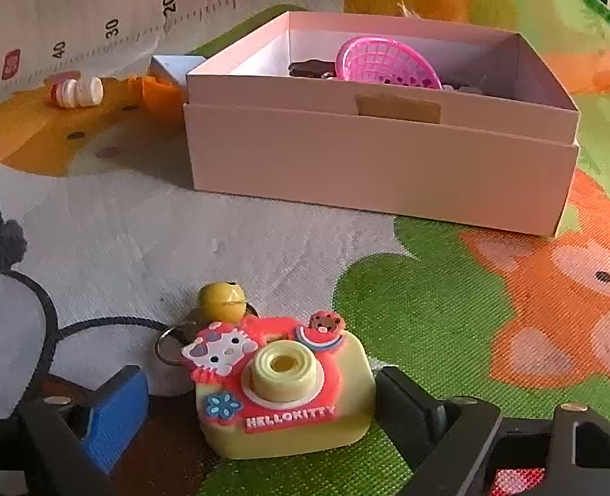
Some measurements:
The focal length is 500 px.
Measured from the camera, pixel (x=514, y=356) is 18.0 centimetres away.
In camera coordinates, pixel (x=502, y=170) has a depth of 22.7 centimetres.
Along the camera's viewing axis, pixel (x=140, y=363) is 17.6 centimetres out.
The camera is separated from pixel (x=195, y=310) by 19.6 centimetres.
